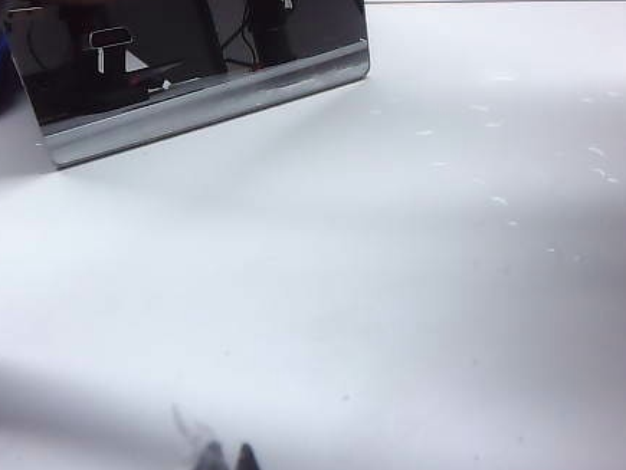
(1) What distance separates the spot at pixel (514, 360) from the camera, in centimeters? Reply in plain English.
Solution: The spot at pixel (514, 360) is at a depth of 25.3 cm.
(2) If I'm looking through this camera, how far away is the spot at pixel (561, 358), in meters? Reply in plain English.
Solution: The spot at pixel (561, 358) appears at a camera distance of 0.253 m.
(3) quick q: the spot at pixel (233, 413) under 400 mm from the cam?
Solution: Yes
